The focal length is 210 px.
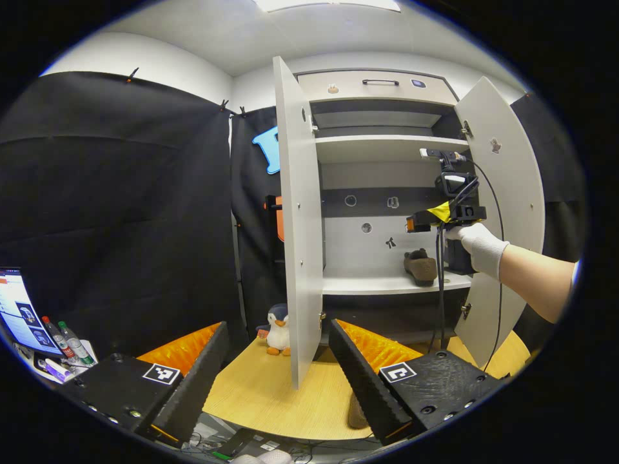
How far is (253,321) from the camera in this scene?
121.6 cm

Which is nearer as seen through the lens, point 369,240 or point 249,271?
point 369,240

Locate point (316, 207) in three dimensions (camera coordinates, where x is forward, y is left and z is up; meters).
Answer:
(0.468, -0.018, 0.063)

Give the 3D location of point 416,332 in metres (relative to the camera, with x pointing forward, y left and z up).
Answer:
(0.516, -0.351, -0.354)

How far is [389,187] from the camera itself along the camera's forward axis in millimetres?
746

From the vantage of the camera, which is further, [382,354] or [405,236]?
[405,236]

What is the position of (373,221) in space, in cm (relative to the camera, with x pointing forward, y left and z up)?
(77.3, -25.0, 4.7)

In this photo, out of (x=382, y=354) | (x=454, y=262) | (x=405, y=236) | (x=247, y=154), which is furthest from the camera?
(x=247, y=154)

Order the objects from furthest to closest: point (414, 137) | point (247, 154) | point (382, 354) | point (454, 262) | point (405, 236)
point (247, 154), point (405, 236), point (454, 262), point (414, 137), point (382, 354)

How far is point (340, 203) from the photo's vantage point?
30.94 inches

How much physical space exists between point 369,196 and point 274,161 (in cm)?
61.0

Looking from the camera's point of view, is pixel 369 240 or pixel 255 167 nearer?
pixel 369 240

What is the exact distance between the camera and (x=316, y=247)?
449mm

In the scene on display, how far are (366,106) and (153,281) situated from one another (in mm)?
1064

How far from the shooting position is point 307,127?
16.46 inches

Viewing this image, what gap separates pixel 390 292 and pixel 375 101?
2.071 ft

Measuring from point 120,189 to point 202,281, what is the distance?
2.053 ft

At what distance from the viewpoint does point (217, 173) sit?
97.4cm

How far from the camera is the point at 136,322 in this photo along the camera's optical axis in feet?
1.70

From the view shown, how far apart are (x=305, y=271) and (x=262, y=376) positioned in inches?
20.44

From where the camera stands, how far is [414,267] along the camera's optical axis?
530 mm

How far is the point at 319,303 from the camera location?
489mm

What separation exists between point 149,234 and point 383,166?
0.97 metres
